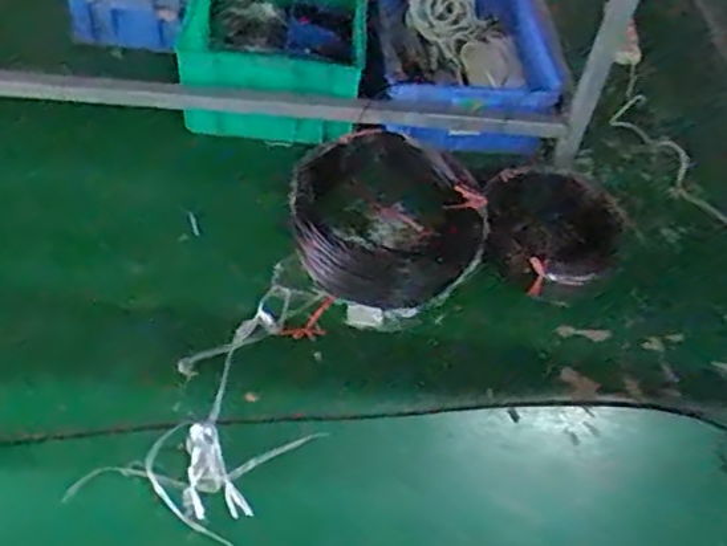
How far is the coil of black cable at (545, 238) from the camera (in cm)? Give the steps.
Opposite edges: (489, 224), (625, 224)
Physical span ≈ 27.6 cm
Span in the image = 625 - 489 = 136 px
Focal length ≈ 760 px
Depth = focal length · physical span / span in the image = 760 · 27.6 / 136 = 154.2 cm
